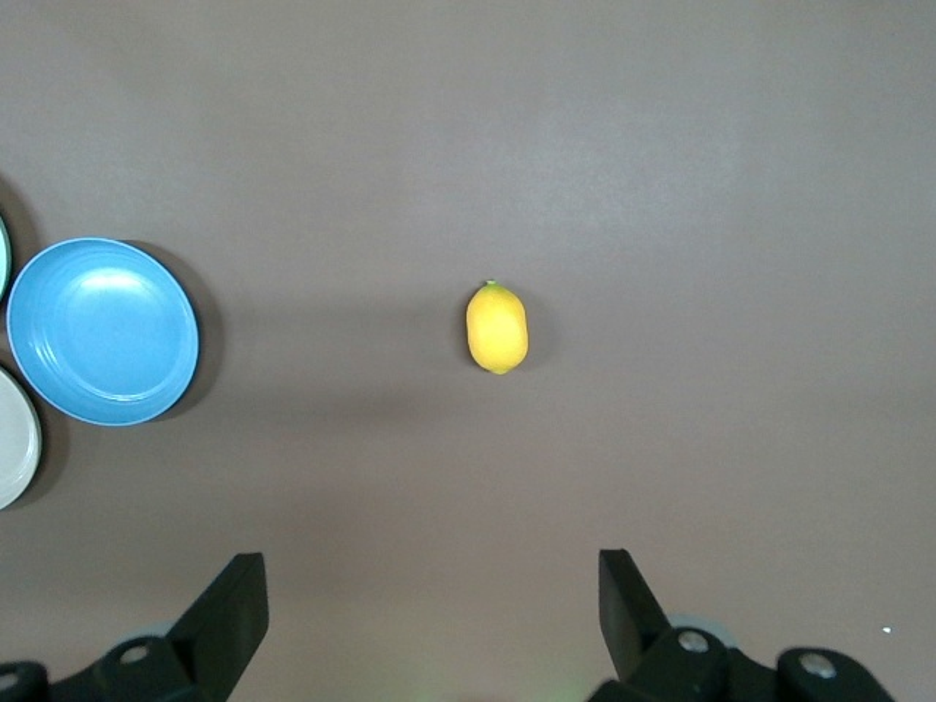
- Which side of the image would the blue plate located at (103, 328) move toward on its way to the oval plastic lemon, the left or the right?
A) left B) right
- B
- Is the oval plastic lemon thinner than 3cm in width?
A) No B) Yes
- A
